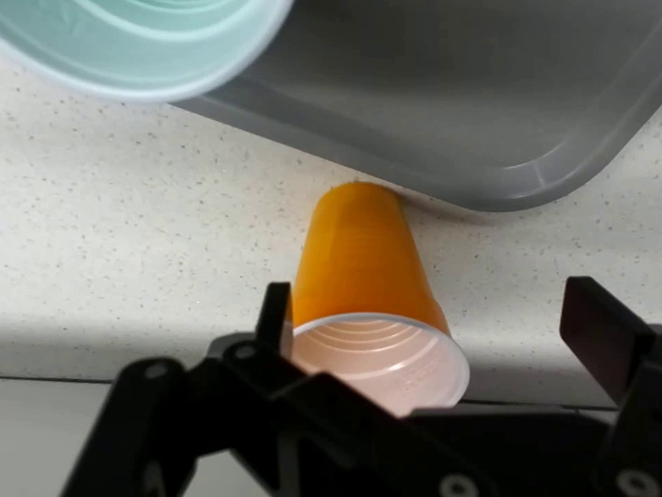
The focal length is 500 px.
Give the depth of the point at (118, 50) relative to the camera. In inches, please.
5.6 inches
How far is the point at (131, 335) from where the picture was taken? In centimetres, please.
39.7 centimetres
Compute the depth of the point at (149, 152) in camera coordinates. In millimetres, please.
286 millimetres
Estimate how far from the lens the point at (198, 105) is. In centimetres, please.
24.8 centimetres
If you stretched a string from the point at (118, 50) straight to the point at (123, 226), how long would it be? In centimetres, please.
19.8 centimetres
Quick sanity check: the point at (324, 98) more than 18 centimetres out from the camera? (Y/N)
Y
